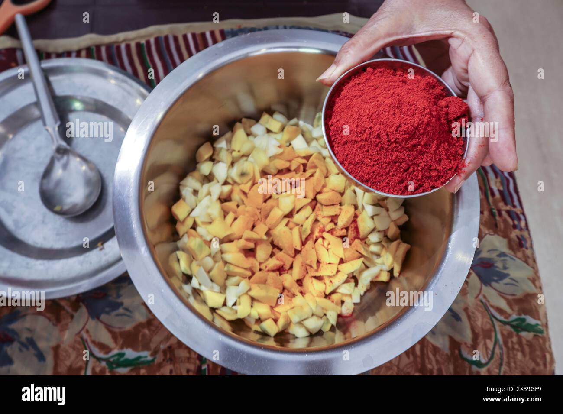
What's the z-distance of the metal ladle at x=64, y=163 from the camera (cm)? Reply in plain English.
The distance between the lens and the metal ladle at x=64, y=163 is 42.4 cm.
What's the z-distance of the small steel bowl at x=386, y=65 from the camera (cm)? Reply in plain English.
The distance between the lens and the small steel bowl at x=386, y=65 is 33.9 cm.
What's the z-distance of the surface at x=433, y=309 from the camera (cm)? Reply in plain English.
The distance between the lens and the surface at x=433, y=309 is 32.0 cm.
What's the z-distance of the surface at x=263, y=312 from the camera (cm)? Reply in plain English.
The distance between the lens and the surface at x=263, y=312 is 35.6 cm.
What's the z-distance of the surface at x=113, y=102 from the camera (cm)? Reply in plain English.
The distance between the lens and the surface at x=113, y=102 is 45.1 cm.
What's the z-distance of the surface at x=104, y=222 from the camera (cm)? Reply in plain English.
The distance between the lens and the surface at x=104, y=222 is 43.1 cm.
